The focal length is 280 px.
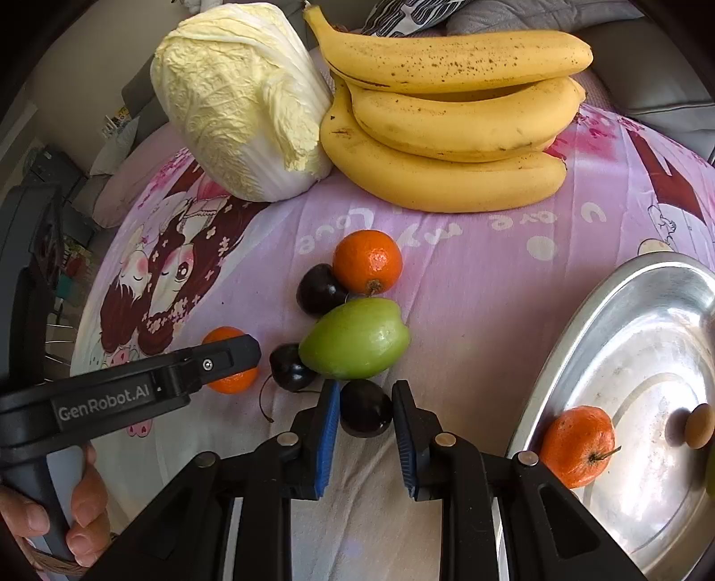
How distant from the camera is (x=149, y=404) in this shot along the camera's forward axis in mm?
61

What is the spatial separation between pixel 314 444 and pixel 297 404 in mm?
75

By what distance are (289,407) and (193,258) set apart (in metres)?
0.18

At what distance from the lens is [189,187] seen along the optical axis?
29.4cm

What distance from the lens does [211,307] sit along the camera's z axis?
197mm

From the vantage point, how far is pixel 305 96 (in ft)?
0.41

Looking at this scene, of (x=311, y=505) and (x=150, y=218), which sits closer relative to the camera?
(x=311, y=505)

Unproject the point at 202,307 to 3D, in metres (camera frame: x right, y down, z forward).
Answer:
(-0.133, -0.006, 0.201)

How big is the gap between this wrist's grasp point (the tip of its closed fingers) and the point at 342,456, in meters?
0.04

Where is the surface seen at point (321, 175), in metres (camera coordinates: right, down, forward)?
(-0.032, -0.112, 0.198)

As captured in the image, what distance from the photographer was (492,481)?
0.06 meters

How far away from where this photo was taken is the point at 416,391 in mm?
131

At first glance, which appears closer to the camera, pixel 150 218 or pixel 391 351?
pixel 391 351

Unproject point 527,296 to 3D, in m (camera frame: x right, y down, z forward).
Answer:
(0.087, -0.010, 0.126)

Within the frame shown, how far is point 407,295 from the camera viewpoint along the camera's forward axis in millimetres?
151

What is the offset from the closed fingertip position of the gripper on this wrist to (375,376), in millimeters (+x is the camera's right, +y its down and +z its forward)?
(6, -5, 11)

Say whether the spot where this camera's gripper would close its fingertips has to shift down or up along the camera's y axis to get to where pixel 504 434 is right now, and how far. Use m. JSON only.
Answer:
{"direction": "down", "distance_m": 0.020}

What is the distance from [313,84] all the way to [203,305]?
7.35 inches

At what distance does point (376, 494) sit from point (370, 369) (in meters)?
0.07

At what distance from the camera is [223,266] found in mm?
208

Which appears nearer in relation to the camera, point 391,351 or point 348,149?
point 391,351

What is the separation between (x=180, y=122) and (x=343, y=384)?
0.18 m

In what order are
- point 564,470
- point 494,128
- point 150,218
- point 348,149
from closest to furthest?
point 564,470, point 494,128, point 348,149, point 150,218

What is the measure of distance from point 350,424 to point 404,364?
4.4 cm

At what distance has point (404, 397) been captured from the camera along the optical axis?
0.10 metres

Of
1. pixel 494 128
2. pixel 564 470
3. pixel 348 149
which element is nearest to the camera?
pixel 564 470

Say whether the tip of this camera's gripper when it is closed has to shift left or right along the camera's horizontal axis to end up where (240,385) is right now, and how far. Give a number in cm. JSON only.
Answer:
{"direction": "left", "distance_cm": 7.1}
